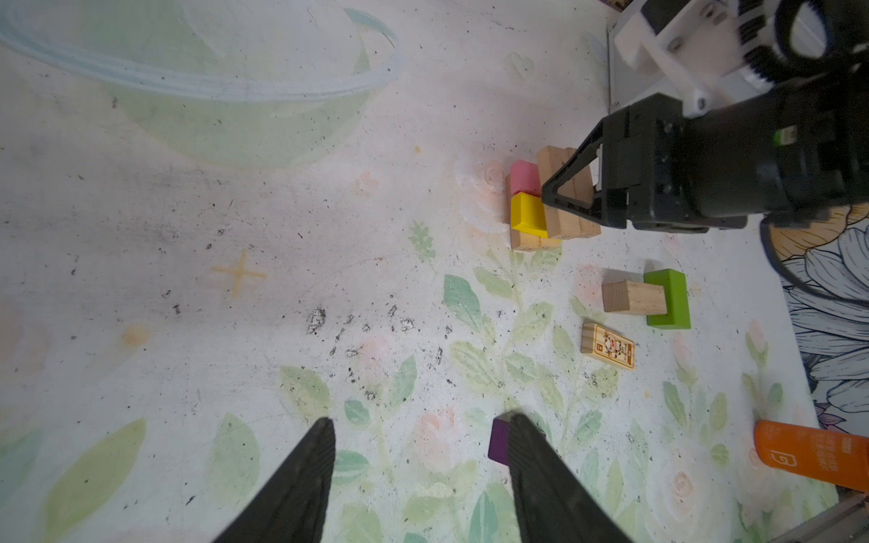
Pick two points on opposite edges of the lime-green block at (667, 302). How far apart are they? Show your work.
Actual span ≈ 6.4 cm
Opposite edges: (665, 269), (669, 329)
Apparent span = √((669 − 665)² + (329 − 269)²) = 60 px
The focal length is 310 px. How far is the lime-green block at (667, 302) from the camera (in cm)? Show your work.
Distance = focal length × actual span / apparent span = 310 × 6.4 / 60 = 33.1 cm
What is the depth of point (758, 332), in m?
0.451
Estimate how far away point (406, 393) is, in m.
0.237
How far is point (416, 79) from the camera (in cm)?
30.4
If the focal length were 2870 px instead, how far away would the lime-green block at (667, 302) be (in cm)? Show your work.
Distance = focal length × actual span / apparent span = 2870 × 6.4 / 60 = 306.1 cm
